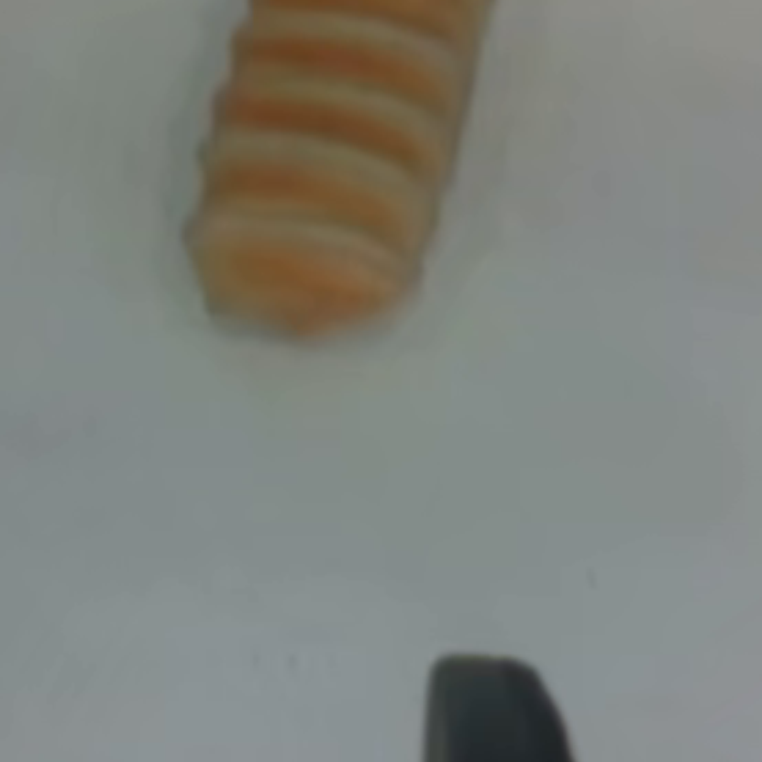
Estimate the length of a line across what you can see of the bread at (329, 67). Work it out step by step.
Physical size ≈ 6.3 cm
Endpoints: (232, 44), (468, 101)
Apparent size = √((468 − 232)² + (101 − 44)²) = 243 px
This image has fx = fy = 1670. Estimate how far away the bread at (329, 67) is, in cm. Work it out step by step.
Distance from the camera = focal length × physical size / apparent size = 1670 × 6.3 / 243 = 43.3 cm
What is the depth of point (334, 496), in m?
0.436
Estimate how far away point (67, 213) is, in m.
0.465
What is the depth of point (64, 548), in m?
0.438
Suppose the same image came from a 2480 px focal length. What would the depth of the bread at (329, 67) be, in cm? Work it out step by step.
Distance from the camera = focal length × physical size / apparent size = 2480 × 6.3 / 243 = 64.3 cm
